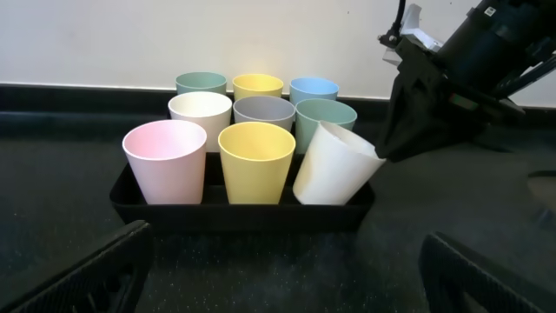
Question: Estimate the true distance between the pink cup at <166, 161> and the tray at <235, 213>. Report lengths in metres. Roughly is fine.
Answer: 0.08

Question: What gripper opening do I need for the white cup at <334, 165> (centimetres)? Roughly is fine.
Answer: 6

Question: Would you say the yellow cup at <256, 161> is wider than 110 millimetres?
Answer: no

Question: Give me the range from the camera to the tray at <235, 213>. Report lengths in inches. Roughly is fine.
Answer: 10

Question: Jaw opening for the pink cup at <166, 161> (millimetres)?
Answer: 64

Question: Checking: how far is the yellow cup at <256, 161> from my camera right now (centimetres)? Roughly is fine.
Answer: 24

